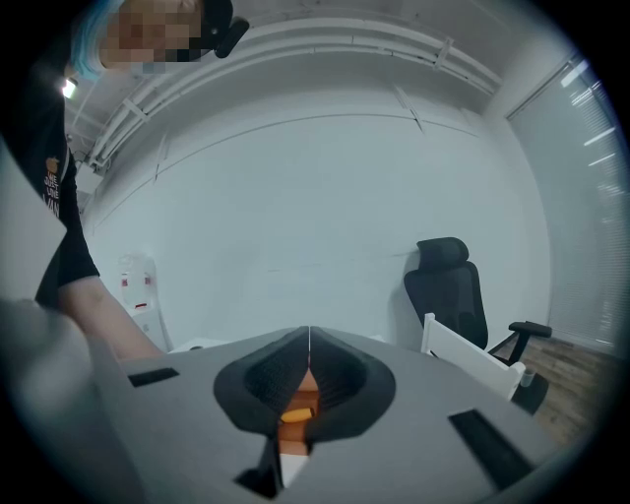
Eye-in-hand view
* **the surface at column 332, row 278 distance to camera:** 81.3 centimeters
* **the surface at column 291, row 201 distance to camera:** 85.0 centimeters
* **the surface at column 430, row 280 distance to camera:** 65.8 centimeters
